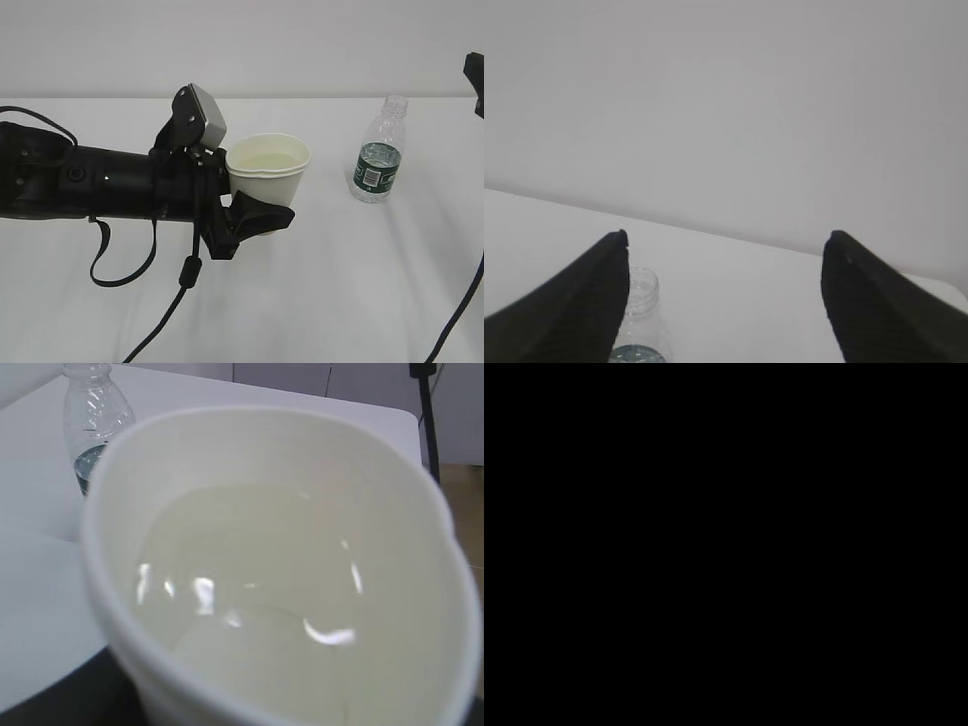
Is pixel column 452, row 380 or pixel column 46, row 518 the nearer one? Pixel column 46, row 518
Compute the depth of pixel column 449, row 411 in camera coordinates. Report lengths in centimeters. Approximately 133.3 centimetres
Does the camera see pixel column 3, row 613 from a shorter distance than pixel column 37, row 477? Yep
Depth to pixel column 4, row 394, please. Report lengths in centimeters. Approximately 55.2 centimetres
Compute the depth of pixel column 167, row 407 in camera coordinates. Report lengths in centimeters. Approximately 57.2 centimetres
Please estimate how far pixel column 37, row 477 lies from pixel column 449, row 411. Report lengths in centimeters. Approximately 137.6 centimetres
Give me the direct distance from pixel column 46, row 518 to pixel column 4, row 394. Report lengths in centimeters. Approximately 30.0 centimetres
